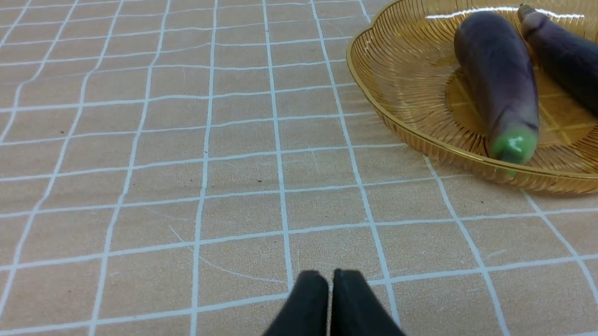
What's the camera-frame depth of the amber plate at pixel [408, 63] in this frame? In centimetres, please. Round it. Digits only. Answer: 40
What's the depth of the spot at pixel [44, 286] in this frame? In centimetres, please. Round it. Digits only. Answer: 26
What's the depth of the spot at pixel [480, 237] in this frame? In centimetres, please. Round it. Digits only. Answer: 27
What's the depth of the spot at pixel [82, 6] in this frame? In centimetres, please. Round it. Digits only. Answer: 51
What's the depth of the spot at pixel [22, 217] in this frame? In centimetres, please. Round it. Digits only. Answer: 29
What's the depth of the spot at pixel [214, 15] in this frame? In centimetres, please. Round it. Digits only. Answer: 48
